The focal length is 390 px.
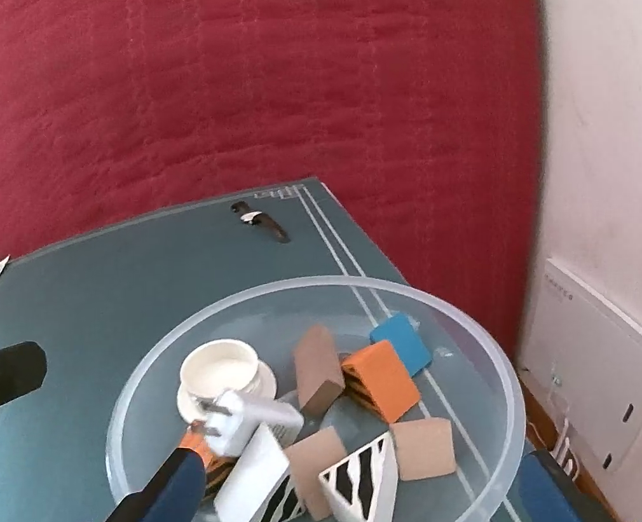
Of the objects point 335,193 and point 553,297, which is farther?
point 553,297

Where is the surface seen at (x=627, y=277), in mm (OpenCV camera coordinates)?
(570, 1, 570)

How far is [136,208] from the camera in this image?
0.668 m

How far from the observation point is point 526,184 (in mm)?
790

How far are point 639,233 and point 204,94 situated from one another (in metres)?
0.799

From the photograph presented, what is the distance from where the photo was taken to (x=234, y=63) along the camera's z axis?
1.997ft

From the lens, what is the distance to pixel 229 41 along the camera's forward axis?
1.938 feet

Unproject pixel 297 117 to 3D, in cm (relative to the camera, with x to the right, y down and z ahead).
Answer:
(-4.5, -25.7, 66.6)

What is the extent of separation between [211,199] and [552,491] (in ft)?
2.208

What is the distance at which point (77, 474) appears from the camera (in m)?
0.186

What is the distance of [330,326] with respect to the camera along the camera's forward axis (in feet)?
0.934

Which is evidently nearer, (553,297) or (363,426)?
(363,426)

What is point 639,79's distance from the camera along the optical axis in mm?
452

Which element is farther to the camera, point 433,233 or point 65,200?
point 433,233

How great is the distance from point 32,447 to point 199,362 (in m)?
0.156

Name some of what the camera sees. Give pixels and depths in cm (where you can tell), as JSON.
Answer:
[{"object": "wristwatch", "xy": [260, 222], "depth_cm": 51.1}, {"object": "clear bowl", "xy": [492, 484]}, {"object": "teal counter", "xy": [60, 512], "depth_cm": 15.9}]

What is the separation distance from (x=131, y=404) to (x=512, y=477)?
205 mm

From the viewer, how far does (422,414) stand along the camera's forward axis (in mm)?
208
